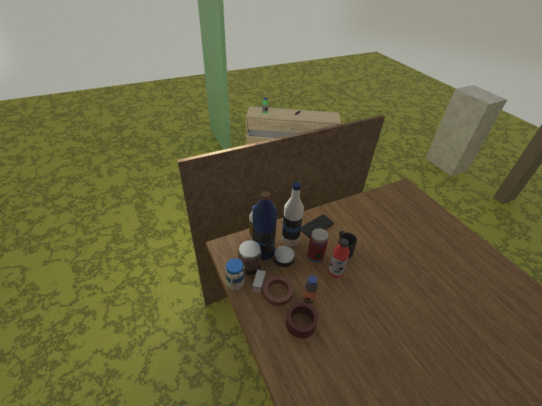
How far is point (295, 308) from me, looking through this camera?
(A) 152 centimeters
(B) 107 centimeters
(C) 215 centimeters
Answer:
B
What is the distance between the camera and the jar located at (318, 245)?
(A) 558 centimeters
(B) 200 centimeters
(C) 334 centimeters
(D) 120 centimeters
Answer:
D
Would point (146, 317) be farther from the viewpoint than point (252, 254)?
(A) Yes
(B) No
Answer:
A
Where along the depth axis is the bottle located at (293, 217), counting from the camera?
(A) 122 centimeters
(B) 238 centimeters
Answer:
A
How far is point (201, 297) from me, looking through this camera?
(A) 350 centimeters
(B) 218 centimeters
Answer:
B
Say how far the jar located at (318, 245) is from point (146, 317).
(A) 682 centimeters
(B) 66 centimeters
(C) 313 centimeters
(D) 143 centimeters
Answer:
D
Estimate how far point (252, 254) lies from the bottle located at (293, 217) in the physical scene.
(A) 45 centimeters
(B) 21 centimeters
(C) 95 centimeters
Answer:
B
